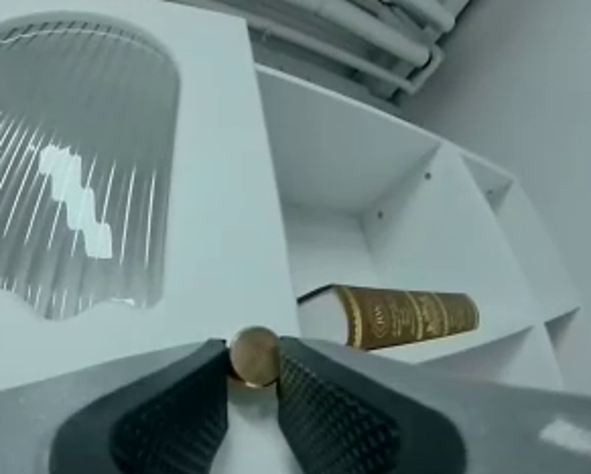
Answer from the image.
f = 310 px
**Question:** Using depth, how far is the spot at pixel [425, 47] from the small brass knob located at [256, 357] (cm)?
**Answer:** 124.5

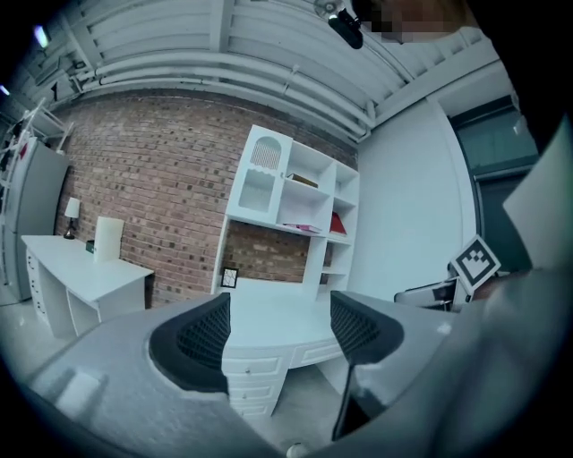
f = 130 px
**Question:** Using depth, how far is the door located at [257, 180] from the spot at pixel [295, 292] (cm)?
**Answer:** 93.1

